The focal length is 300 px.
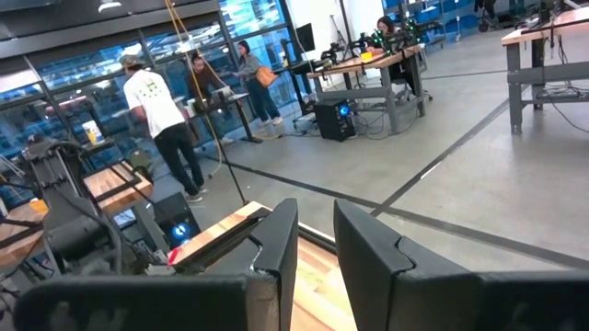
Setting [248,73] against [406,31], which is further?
[248,73]

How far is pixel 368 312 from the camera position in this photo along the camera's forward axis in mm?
76

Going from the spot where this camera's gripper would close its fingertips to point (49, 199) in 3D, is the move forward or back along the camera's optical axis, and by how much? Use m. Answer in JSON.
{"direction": "forward", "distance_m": 0.298}

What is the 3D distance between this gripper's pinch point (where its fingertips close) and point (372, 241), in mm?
36

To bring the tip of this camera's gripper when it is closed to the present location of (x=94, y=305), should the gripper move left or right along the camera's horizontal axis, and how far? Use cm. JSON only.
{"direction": "left", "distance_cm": 3.4}

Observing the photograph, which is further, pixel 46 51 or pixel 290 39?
pixel 290 39

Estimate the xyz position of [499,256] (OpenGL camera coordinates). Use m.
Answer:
(1.076, -0.489, -1.548)

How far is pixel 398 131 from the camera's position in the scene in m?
3.487

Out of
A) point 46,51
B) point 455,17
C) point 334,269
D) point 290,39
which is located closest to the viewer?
point 334,269

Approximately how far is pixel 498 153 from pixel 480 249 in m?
1.181

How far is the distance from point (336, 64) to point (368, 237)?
159.64 inches

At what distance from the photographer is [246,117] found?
505.6cm

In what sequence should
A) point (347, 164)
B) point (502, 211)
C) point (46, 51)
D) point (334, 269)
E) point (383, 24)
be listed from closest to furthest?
point (334, 269) → point (502, 211) → point (347, 164) → point (383, 24) → point (46, 51)

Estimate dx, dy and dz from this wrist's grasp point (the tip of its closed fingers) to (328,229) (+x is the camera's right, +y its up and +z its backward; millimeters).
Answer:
(259, -484, -2172)

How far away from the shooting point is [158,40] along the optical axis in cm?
443.9

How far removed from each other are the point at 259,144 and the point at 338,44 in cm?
185.9

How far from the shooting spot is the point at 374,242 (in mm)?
73

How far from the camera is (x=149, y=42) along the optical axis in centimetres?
438.8

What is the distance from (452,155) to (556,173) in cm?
72.3

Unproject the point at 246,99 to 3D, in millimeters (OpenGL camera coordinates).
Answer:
(-764, 1044, -4961)

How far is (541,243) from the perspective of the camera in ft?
5.079

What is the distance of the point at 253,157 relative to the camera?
426.5cm

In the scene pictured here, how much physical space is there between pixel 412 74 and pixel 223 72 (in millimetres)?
2967

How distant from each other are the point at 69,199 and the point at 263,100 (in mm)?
4502

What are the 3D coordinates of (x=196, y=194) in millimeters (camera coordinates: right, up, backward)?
(-1188, -388, -3719)

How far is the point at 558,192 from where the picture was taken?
183.8 cm

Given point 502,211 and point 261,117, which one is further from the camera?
point 261,117
